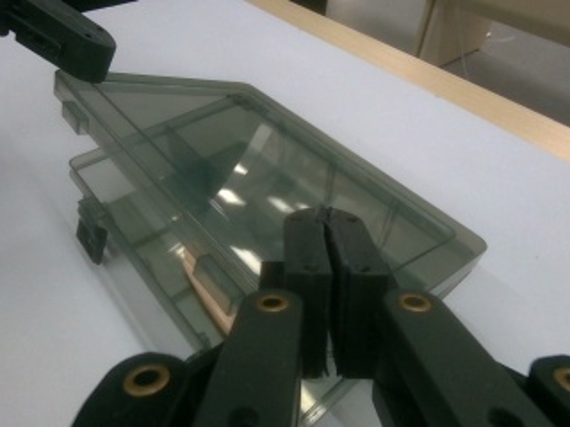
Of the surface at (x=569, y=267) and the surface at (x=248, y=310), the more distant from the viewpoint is the surface at (x=569, y=267).
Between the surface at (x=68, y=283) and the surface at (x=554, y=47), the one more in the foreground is the surface at (x=68, y=283).
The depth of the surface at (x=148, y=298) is 21.4 centimetres.
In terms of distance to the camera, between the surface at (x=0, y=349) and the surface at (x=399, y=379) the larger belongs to the surface at (x=0, y=349).
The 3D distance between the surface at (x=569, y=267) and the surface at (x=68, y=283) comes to 30.0 centimetres.
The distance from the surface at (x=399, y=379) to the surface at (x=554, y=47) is 265.4 centimetres.
